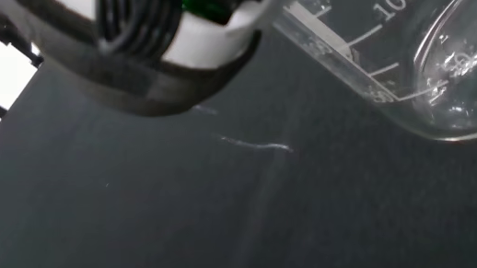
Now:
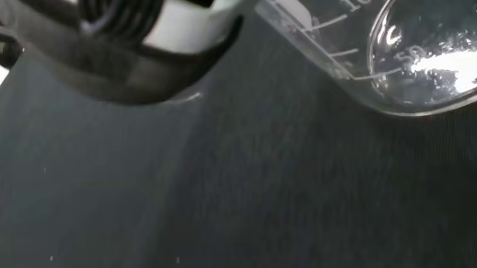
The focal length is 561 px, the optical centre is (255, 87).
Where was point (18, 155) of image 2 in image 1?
[72, 158]
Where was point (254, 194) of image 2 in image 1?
[357, 248]
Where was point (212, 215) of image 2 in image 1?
[313, 259]
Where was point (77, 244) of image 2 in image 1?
[163, 260]
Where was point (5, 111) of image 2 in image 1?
[45, 108]
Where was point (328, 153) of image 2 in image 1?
[431, 224]
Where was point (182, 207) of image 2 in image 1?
[279, 246]
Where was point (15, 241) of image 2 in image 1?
[85, 245]
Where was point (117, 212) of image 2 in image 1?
[205, 237]
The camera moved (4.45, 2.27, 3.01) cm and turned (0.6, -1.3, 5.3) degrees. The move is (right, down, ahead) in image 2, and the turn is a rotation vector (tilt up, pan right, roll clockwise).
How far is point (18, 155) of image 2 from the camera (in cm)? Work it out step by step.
Same point in image 1: (72, 158)
Lens distortion: small
Corrected for the turn = (72, 158) rotated by (-0.6, 1.3, -5.3) degrees = (93, 179)
Disparity in x = 93 - 18 = 75 px
Pixels from centre = 93 - 255 = -162 px
Depth = (focal length × move right - pixels from centre × move ahead) / disparity = (561 × 4.45 - (-162) × 3.01) / 75 = (2496.45 - (-487.62)) / 75 = 2984.07 / 75 = 39.8 cm
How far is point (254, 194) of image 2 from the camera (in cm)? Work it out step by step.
Same point in image 1: (357, 248)
Lens distortion: small
Corrected for the turn = (357, 248) rotated by (-0.6, 1.3, -5.3) degrees = (385, 244)
Disparity in x = 385 - 254 = 131 px
Pixels from centre = 385 - 255 = 130 px
Depth = (focal length × move right - pixels from centre × move ahead) / disparity = (561 × 4.45 - 130 × 3.01) / 131 = (2496.45 - 391.3) / 131 = 2105.15 / 131 = 16.1 cm
